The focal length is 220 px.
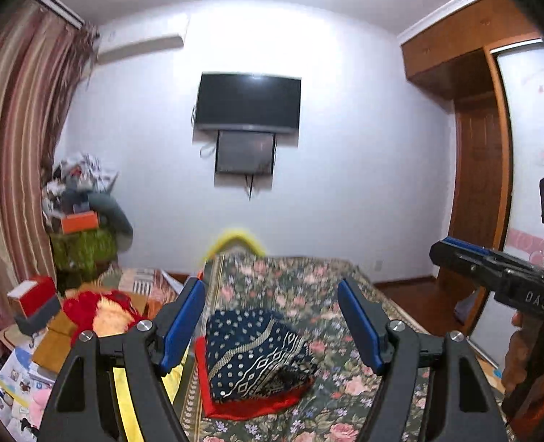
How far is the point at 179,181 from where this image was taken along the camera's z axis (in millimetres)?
1520

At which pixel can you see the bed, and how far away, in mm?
(344, 407), 302 mm

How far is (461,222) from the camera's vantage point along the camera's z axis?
1610 mm

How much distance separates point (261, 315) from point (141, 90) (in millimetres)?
1824

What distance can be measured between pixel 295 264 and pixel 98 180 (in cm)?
148.9

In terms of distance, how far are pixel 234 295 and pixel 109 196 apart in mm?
1300

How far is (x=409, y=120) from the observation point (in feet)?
5.292

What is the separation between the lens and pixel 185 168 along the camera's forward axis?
1.506 m

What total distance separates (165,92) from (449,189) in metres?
2.803

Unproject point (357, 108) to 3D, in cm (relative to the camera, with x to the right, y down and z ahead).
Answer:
(69.0, -92.1, 154.8)

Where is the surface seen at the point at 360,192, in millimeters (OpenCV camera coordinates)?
(716, -236, 1695)

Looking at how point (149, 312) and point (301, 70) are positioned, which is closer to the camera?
point (149, 312)

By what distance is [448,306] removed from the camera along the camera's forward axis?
4.775 feet

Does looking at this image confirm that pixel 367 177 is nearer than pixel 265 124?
No

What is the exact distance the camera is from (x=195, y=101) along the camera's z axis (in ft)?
4.620

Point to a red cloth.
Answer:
(254, 407)

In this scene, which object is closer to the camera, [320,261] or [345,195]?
[320,261]

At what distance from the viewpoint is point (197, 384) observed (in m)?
0.369

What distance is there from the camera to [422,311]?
1.452 metres
